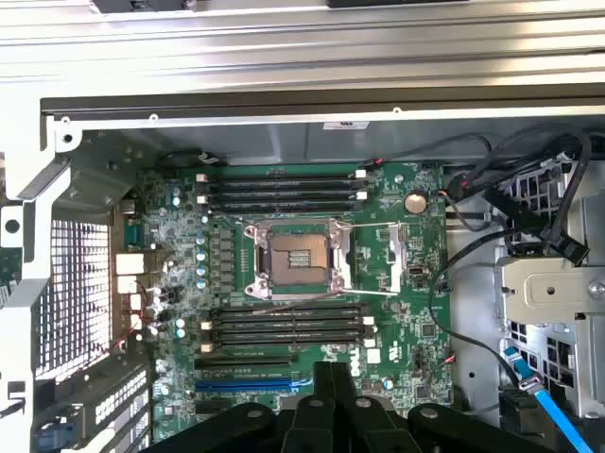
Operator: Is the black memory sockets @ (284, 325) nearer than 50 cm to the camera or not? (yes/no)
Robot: yes
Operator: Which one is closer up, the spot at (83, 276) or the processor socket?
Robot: spot at (83, 276)
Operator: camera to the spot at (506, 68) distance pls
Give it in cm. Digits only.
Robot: 37.1
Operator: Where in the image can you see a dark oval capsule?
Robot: dark oval capsule not found
